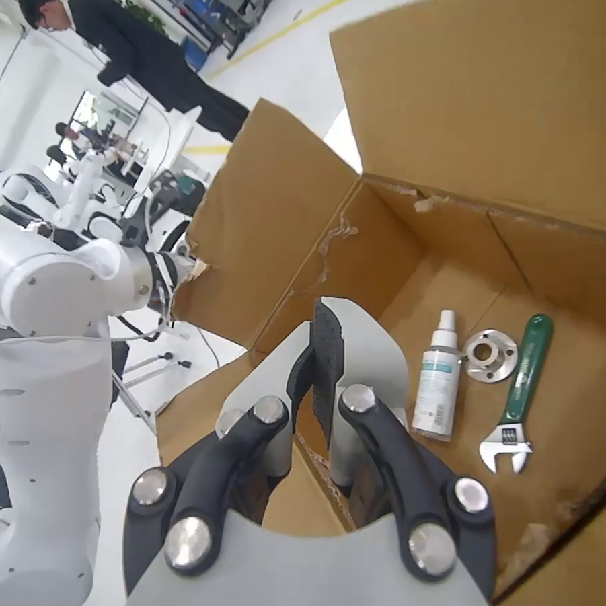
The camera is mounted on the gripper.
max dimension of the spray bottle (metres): 0.135
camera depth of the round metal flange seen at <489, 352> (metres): 0.330
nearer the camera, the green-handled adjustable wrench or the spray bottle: green-handled adjustable wrench
